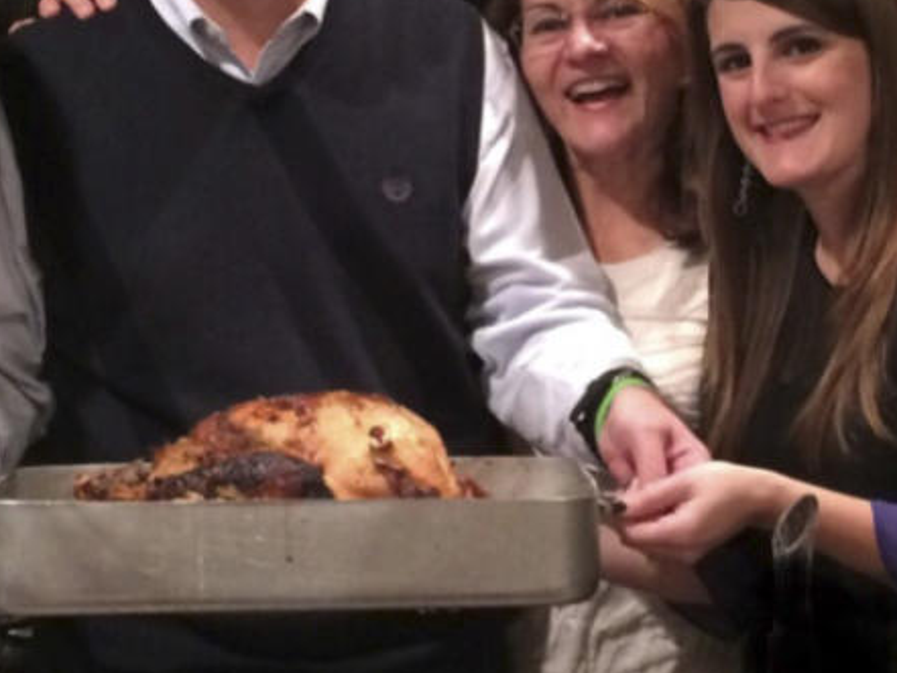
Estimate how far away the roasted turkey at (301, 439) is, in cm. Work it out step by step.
Endpoints: (75, 484), (474, 487)
Real span ≈ 30.9 cm
Span in the image = √((474 - 75)² + (487 - 484)²) = 399 px
Focal length ≈ 1950 px
Depth = focal length × real span / span in the image = 1950 × 30.9 / 399 = 151.0 cm
